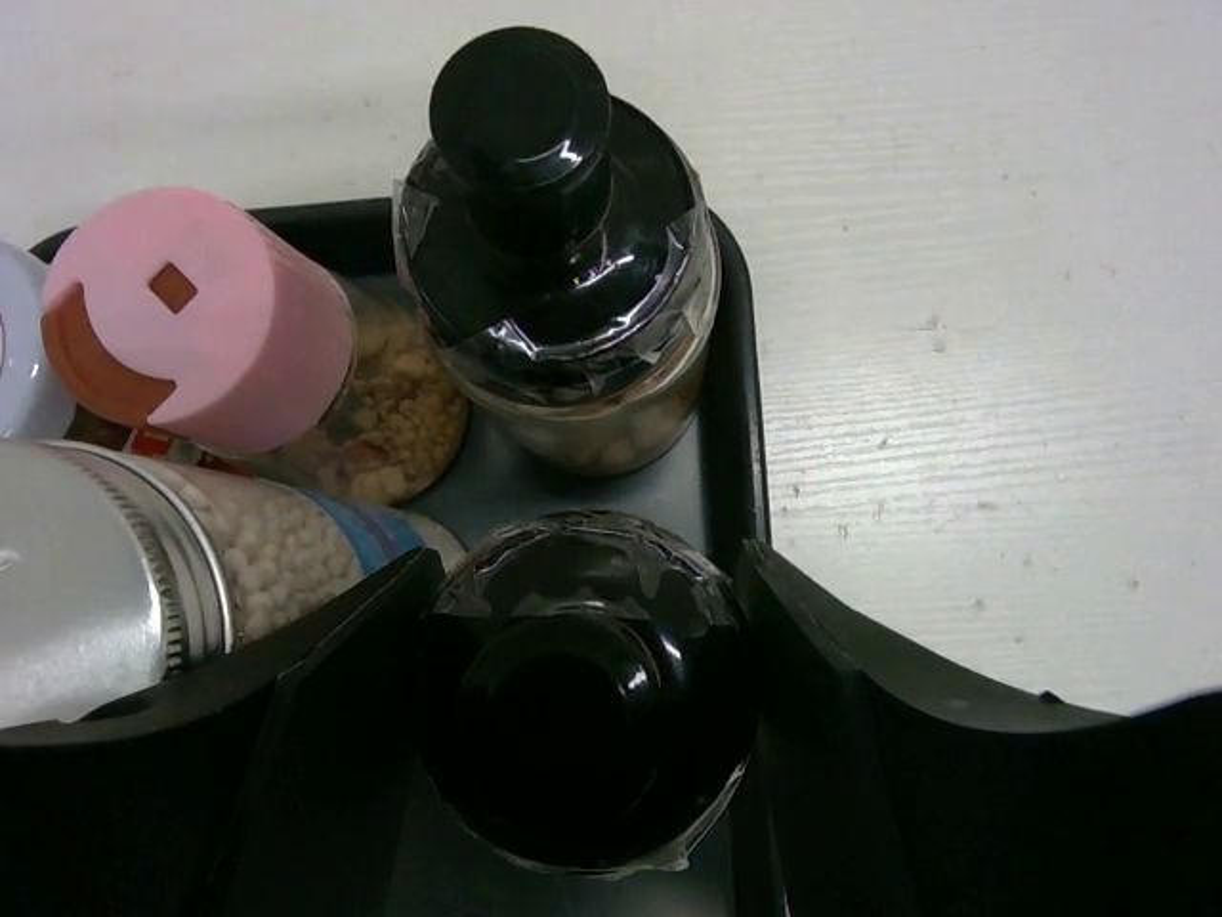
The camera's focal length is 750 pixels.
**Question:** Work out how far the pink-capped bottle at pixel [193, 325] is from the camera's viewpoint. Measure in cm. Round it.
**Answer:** 14 cm

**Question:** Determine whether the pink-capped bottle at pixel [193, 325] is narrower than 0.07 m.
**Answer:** yes

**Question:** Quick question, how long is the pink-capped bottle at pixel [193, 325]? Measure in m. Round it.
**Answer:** 0.11 m

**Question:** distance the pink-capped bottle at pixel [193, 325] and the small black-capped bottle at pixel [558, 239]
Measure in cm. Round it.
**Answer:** 7 cm

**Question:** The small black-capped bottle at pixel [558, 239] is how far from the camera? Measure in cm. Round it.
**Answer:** 12 cm

